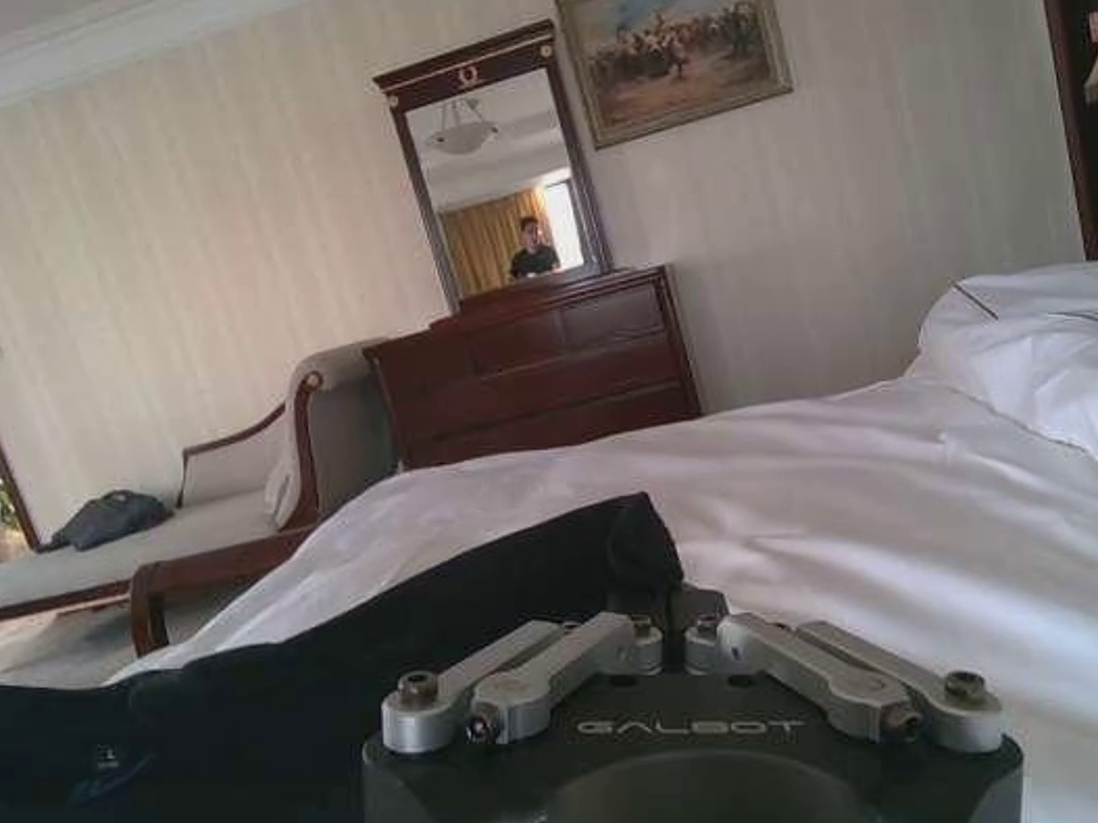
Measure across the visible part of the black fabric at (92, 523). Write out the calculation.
Actual span ~ 45.4 cm
Edge pixels: (53, 537), (157, 500)
Span in the image = sqrt((157 - 53)**2 + (537 - 500)**2) = 110 px
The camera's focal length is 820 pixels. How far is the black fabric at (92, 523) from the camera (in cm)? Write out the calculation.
Depth = focal length * actual span / span in the image = 820 * 45.4 / 110 = 338.4 cm
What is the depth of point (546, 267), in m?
3.342
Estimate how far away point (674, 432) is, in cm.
136.1
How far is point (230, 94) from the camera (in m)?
3.363
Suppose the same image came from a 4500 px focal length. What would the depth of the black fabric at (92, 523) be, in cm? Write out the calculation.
Depth = focal length * actual span / span in the image = 4500 * 45.4 / 110 = 1857.3 cm
